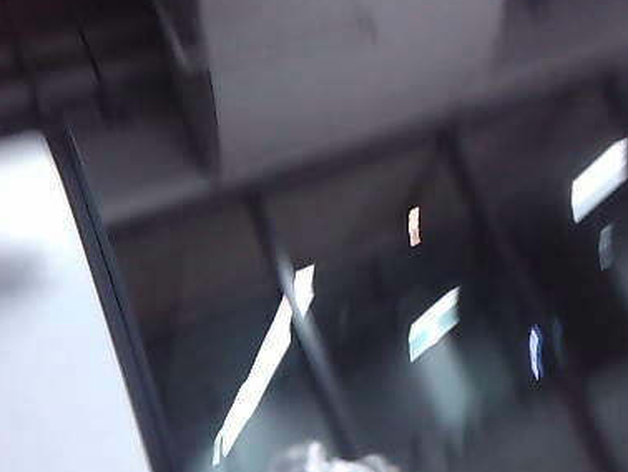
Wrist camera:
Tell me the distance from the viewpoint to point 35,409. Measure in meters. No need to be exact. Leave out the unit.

0.6

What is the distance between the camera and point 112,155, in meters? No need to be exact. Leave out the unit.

2.4

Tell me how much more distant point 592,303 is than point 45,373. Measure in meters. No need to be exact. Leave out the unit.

1.9

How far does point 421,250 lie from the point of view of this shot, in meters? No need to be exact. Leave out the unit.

2.7

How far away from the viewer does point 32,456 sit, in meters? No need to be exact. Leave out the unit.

0.6

